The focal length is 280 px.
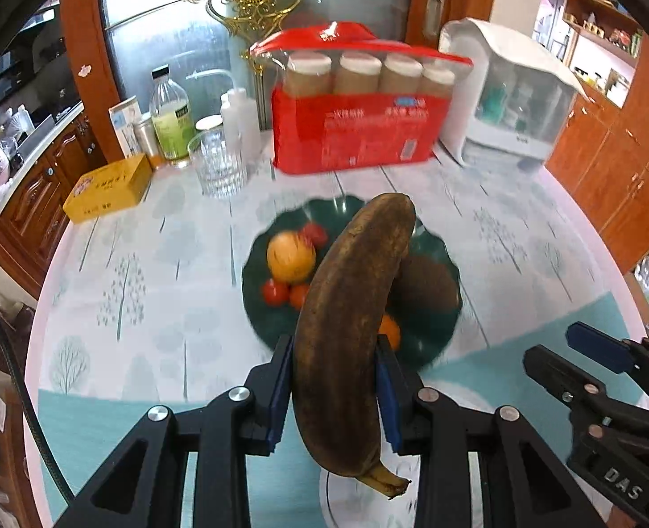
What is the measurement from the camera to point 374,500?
0.18m

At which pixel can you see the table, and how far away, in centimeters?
(152, 261), 32.2 centimeters

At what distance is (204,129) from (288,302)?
0.36 meters

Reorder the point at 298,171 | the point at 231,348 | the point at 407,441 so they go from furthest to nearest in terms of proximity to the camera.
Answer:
the point at 298,171
the point at 231,348
the point at 407,441

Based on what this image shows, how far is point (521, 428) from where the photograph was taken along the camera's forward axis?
54mm

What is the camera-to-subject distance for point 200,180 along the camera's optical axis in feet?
1.25

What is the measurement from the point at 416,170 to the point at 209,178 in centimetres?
34.5

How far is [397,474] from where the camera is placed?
7.59 inches

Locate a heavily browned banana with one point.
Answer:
(353, 328)

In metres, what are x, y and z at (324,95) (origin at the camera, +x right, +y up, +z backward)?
(-0.001, 0.214, -0.302)

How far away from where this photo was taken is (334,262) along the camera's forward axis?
0.12 m

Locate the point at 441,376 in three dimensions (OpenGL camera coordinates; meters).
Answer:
(0.122, -0.117, -0.250)

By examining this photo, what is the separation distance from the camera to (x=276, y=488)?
7.25 inches

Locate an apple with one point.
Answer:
[291,257]

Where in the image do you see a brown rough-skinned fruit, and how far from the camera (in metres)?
[429, 284], 0.246 metres

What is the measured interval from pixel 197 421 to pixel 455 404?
0.264 ft

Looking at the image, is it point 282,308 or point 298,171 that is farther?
point 298,171

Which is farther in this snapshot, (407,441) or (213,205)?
(213,205)

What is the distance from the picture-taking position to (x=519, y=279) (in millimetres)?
322

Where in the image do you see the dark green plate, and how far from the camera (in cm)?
(264,311), 26.8 cm

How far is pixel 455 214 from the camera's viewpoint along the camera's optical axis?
1.273ft

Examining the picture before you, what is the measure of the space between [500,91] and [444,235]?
1.096ft
